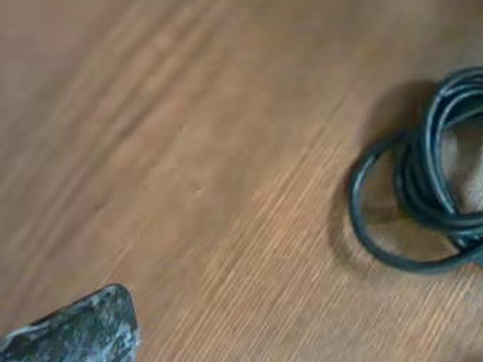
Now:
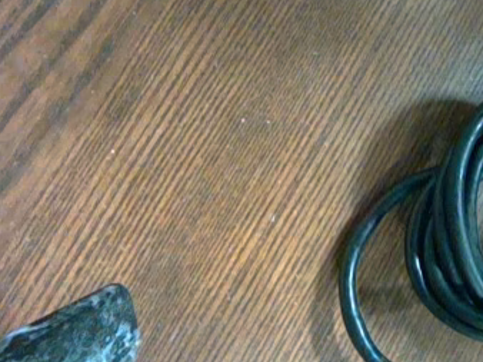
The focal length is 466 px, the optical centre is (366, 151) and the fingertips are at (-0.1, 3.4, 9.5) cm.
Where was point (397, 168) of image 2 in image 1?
[391, 125]
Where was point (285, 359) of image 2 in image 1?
[308, 250]
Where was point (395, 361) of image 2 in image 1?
[383, 249]
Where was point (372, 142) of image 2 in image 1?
[374, 106]
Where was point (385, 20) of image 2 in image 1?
[385, 28]
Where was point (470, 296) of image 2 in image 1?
[434, 203]
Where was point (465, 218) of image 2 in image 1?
[431, 150]
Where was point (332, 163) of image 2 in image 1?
[346, 119]
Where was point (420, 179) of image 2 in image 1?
[405, 131]
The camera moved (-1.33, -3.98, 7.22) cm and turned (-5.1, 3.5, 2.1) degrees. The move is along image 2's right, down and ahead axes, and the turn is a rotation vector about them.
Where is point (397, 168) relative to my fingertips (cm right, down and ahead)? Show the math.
In image 1: (391, 125)
Lens distortion: small
Without the rotation = (391, 125) rotated by (5.1, -3.5, -2.1) degrees = (361, 83)
Disparity in y = 83 - 168 = -85 px
Pixels from centre = 83 - 151 = -68 px
Depth = (focal length * move down - pixels from centre * move ahead) / disparity = (466 * (-3.98) - (-68) * 7.22) / (-85) = (-1854.68 - (-490.96)) / (-85) = -1363.72 / (-85) = 16.0 cm
Right of the camera = (x - centre x) * depth / focal length = (397 - 366) * 16.0 / 466 = 1.1 cm
Down from the camera = (y - centre y) * depth / focal length = (168 - 151) * 16.0 / 466 = 0.6 cm
From the fingertips = (right, down, depth) - fingertips = (1.1, 0.6, 16.0) - (-0.1, 3.4, 9.5) = (1.2, -2.8, 6.5) cm
Between the fingers? no
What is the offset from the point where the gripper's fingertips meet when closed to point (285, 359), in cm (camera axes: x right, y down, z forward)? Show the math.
In image 1: (308, 250)
Lens distortion: small
Without the rotation = (308, 250) rotated by (5.1, -3.5, -2.1) degrees = (283, 211)
Disparity in y = 211 - 359 = -148 px
Pixels from centre = 211 - 151 = 60 px
Depth = (focal length * move down - pixels from centre * move ahead) / disparity = (466 * (-3.98) - 60 * 7.22) / (-148) = (-1854.68 - 433.2) / (-148) = -2287.88 / (-148) = 15.5 cm
Right of the camera = (x - centre x) * depth / focal length = (285 - 366) * 15.5 / 466 = -2.7 cm
Down from the camera = (y - centre y) * depth / focal length = (359 - 151) * 15.5 / 466 = 6.9 cm
From the fingertips = (right, down, depth) - fingertips = (-2.7, 6.9, 15.5) - (-0.1, 3.4, 9.5) = (-2.6, 3.5, 6.0) cm
Between the fingers? no
